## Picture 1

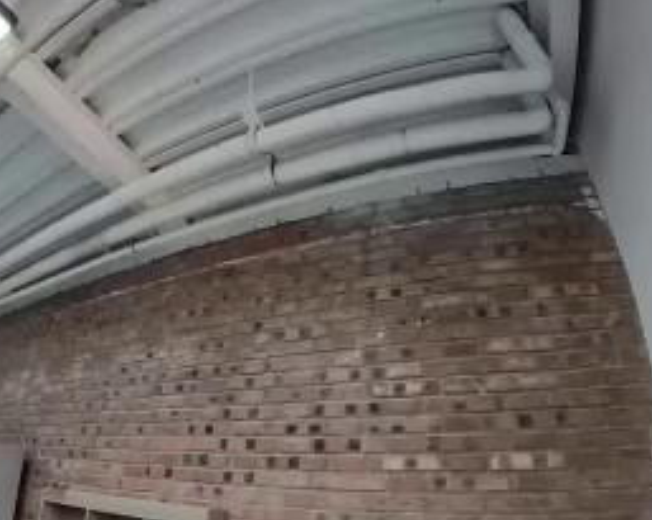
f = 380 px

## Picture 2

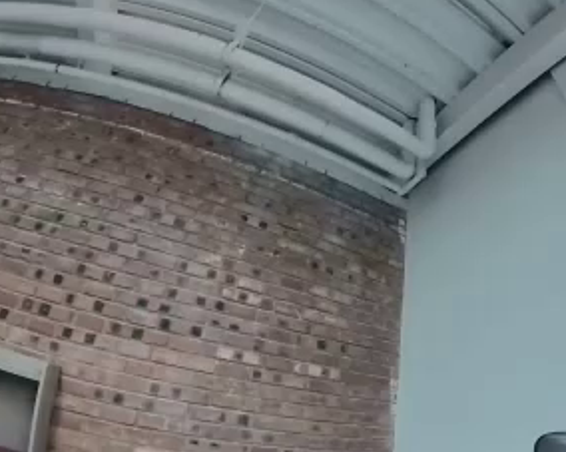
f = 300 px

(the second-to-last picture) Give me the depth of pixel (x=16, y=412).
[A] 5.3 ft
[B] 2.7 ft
A
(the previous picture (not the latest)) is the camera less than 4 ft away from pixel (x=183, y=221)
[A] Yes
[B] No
B
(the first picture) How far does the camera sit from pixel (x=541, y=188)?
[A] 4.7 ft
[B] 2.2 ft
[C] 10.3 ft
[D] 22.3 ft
A
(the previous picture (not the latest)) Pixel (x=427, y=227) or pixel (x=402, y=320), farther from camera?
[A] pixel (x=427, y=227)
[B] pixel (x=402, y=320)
A
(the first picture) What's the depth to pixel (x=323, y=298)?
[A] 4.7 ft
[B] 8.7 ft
A
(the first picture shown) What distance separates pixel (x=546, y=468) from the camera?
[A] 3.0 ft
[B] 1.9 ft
A
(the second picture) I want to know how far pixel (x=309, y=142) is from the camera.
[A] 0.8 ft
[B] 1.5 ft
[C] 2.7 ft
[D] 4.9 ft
D
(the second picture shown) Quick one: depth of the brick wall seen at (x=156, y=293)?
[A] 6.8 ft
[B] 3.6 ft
B
